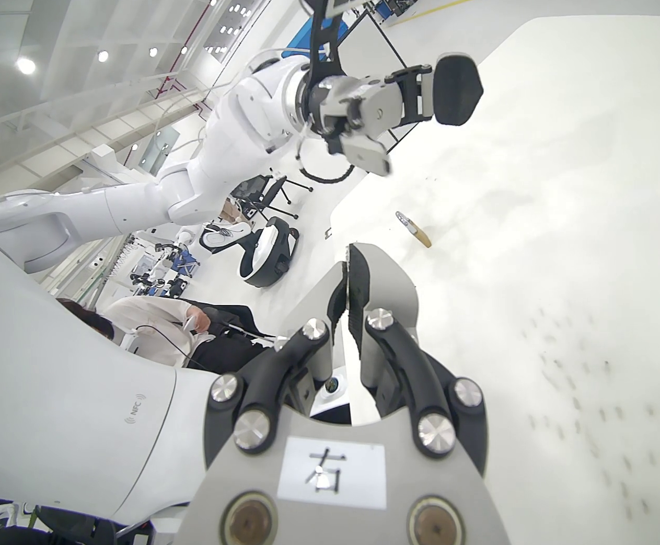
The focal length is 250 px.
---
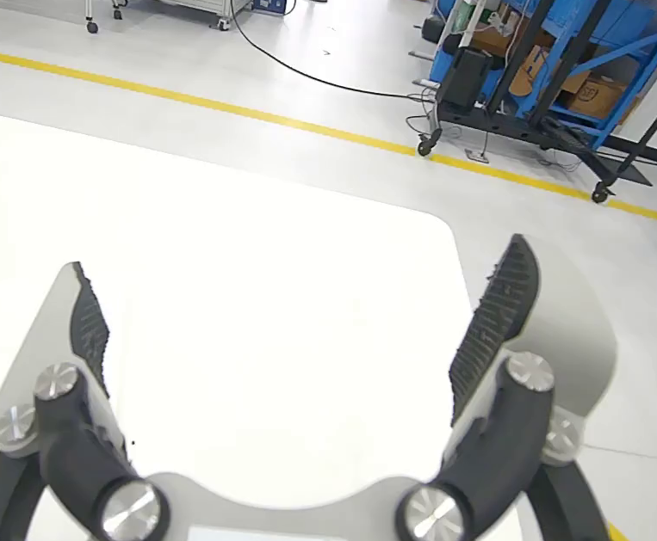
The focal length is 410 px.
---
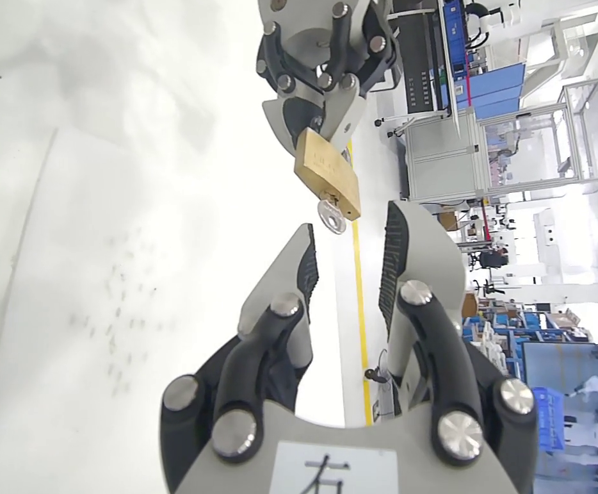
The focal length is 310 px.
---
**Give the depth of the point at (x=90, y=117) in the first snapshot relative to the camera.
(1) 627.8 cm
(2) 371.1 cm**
(2)

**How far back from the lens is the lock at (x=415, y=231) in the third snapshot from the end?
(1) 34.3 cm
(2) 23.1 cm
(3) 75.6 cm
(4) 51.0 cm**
(1)

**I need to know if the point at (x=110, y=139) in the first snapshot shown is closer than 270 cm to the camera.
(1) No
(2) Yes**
(1)

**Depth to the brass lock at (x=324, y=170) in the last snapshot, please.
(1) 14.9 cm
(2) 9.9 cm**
(1)

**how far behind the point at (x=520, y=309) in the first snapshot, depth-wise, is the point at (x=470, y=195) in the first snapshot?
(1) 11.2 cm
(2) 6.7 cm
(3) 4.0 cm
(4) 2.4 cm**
(1)

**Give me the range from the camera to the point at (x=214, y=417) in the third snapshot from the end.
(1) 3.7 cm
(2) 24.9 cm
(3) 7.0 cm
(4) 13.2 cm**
(3)

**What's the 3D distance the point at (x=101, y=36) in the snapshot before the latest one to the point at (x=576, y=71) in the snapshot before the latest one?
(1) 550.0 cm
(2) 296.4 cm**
(2)

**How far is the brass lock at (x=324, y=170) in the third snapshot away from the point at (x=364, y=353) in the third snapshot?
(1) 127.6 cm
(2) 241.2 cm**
(2)

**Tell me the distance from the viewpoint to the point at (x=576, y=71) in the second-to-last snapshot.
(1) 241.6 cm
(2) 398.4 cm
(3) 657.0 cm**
(1)

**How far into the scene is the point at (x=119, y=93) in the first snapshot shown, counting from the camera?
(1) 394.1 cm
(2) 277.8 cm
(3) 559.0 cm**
(1)

